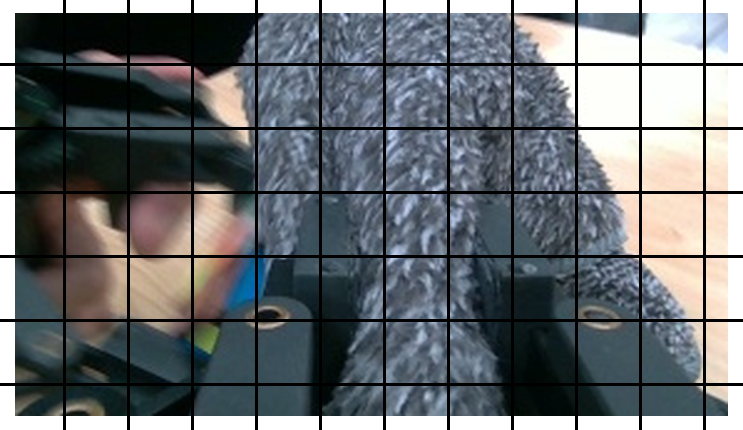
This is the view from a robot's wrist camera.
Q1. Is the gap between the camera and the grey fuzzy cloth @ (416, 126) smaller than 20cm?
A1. Yes

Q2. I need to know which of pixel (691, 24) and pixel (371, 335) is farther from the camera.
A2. pixel (691, 24)

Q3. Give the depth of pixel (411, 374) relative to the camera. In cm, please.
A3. 7.1

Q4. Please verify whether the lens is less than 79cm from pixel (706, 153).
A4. Yes

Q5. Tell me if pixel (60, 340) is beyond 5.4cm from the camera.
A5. Yes

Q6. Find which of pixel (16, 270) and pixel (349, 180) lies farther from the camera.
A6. pixel (16, 270)

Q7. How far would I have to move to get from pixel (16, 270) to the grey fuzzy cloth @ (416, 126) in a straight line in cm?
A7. 9.6

